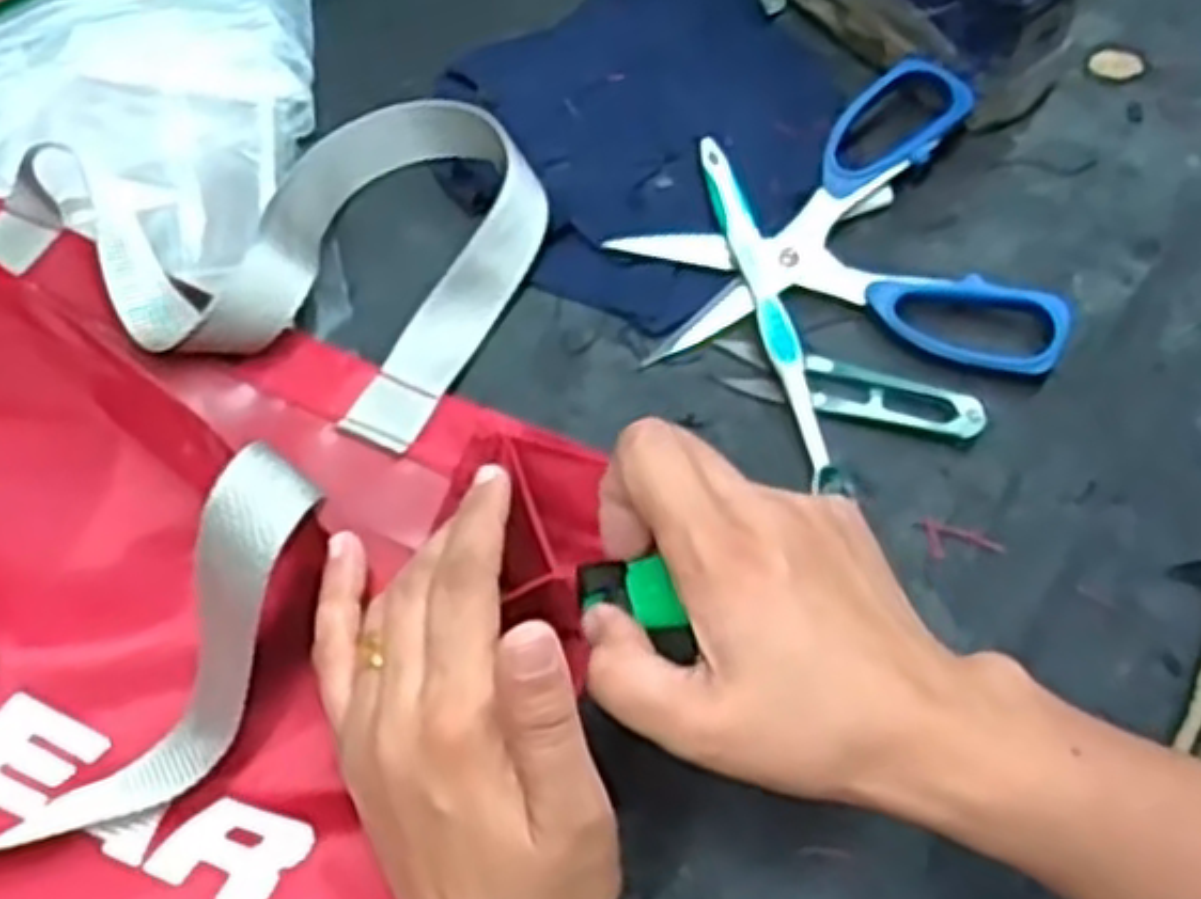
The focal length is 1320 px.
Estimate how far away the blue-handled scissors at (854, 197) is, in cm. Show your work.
Opposite edges: (662, 345), (1067, 342)
Physical span across the line of sight ≈ 16.0 cm
Span in the image = √((1067 − 662)² + (345 − 342)²) = 405 px
Distance from the camera = focal length × physical span / span in the image = 1320 × 16.0 / 405 = 52.1 cm
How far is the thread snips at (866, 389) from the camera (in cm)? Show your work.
Opposite edges: (716, 348), (985, 413)
Physical span across the line of sight ≈ 10.5 cm
Span in the image = √((985 − 716)² + (413 − 348)²) = 277 px
Distance from the camera = focal length × physical span / span in the image = 1320 × 10.5 / 277 = 50.0 cm
